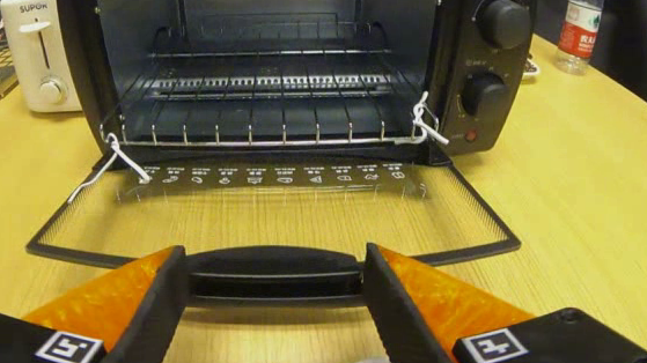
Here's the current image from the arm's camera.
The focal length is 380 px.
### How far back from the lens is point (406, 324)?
Close to 10.5 centimetres.

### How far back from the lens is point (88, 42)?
Close to 19.9 centimetres.

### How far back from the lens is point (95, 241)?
Close to 22.3 centimetres.

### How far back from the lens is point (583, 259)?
Close to 22.4 centimetres.

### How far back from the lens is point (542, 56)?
Close to 55.0 centimetres.

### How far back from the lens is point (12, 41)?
Close to 27.2 centimetres.

